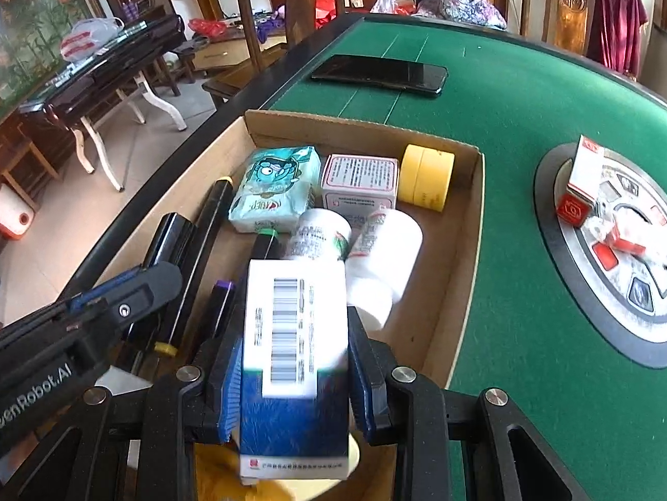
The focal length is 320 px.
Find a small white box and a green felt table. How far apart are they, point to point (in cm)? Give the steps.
Small white box: pixel (359, 179), depth: about 18.4 cm
Green felt table: pixel (528, 110), depth: about 25.4 cm
Offset in the image plane: about 24.3 cm
Depth offset = 25.4 - 18.4 = 7.0 cm
Distance = sqrt(offset in the image plane^2 + depth offset^2) = sqrt(24.3^2 + 7.0^2) = 25.3 cm
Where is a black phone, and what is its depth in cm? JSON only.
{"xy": [380, 74], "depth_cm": 32.1}
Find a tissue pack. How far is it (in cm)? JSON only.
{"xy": [275, 187], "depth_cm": 21.7}
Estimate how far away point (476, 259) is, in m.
0.14
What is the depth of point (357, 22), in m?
0.47
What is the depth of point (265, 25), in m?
1.86
